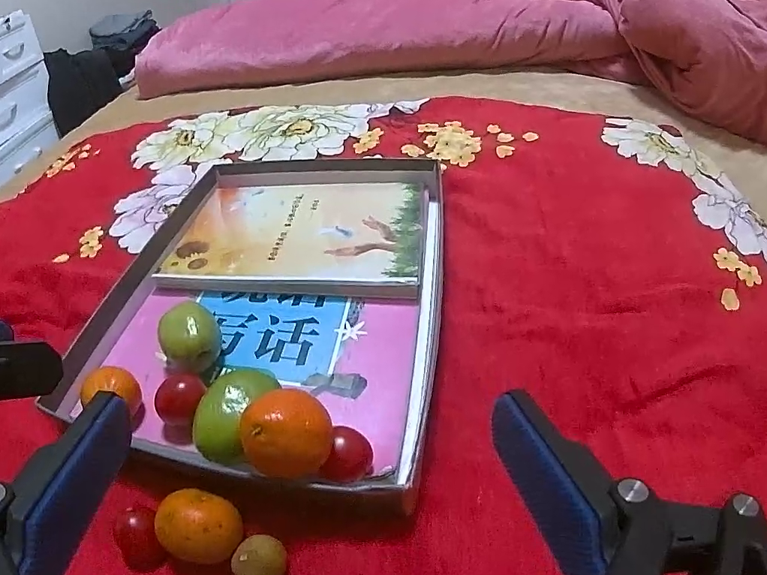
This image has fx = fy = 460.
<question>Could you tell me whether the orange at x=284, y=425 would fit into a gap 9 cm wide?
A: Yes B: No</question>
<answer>A</answer>
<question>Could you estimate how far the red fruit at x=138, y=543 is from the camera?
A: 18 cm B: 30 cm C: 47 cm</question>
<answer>A</answer>
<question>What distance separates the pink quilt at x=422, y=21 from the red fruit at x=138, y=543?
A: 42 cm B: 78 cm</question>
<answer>B</answer>
